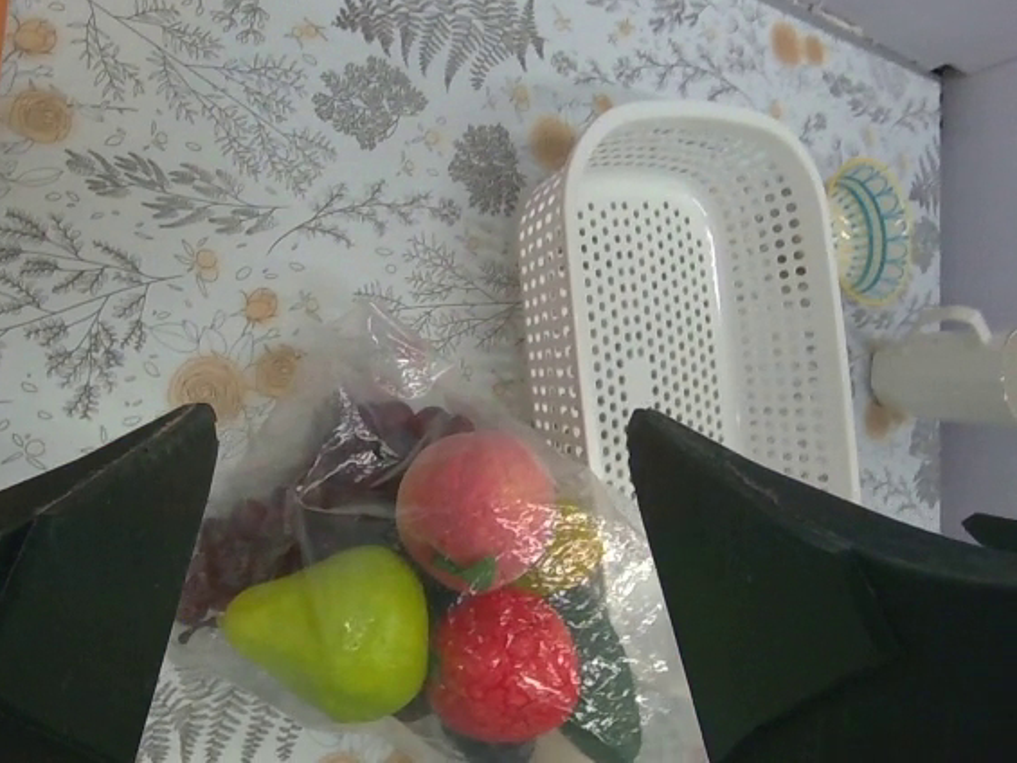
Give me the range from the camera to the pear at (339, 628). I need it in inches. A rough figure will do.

11 inches.

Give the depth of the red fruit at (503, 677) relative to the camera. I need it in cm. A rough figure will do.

30 centimeters.

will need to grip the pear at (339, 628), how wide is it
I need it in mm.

71 millimeters.

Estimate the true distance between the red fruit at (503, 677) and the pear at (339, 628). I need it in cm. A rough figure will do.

7 centimeters.

